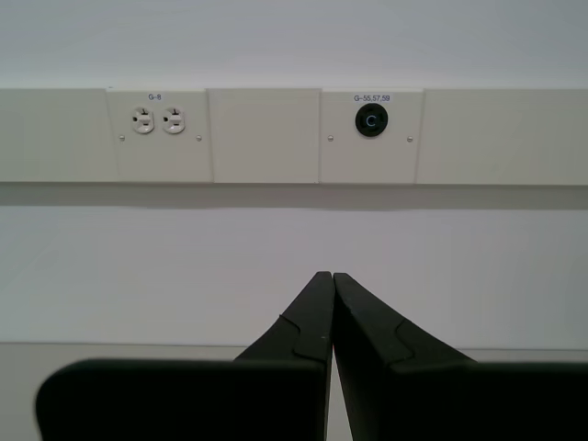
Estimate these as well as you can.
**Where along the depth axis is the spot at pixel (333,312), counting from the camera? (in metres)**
0.078

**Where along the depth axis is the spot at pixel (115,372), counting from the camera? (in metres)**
0.035

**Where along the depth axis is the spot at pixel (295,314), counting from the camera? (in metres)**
0.075

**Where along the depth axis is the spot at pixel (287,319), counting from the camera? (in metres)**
0.073

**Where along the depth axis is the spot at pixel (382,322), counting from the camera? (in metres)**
0.072

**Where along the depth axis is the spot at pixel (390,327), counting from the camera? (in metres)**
0.070

